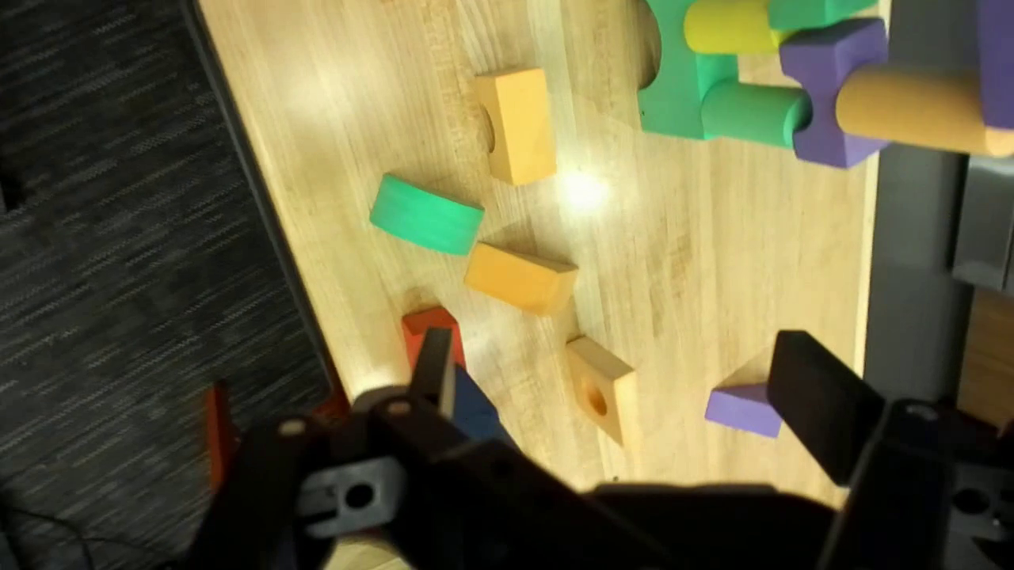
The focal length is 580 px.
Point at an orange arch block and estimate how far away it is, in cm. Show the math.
Position in the image: (512, 92)
Edge pixels: (508, 71), (526, 183)
Size in the image = √((526 - 508)² + (183 - 71)²) = 113 px
True size ≈ 7.6 cm
Depth = focal length · true size / size in the image = 580 · 7.6 / 113 = 39.0 cm
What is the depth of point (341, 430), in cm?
11.4
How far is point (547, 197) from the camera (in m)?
0.48
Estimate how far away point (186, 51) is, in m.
1.16
